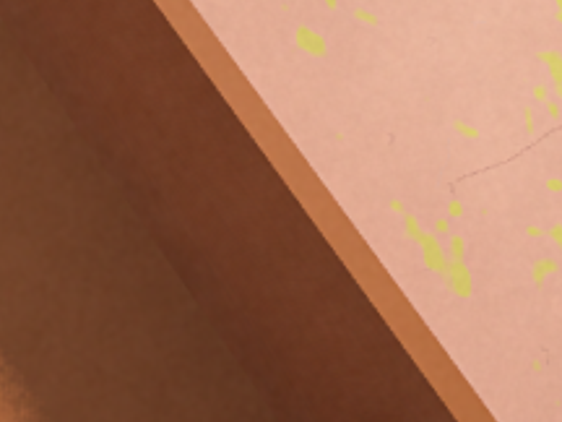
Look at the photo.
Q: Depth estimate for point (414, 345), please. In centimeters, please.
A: It's 11.4 cm away.
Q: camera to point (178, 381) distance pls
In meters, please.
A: Roughly 0.145 m.
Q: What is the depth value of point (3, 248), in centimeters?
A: Close to 14.3 cm.
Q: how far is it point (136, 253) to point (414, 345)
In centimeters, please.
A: It's about 4.9 cm.
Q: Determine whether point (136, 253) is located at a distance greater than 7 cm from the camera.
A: Yes
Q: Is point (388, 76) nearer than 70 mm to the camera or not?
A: No
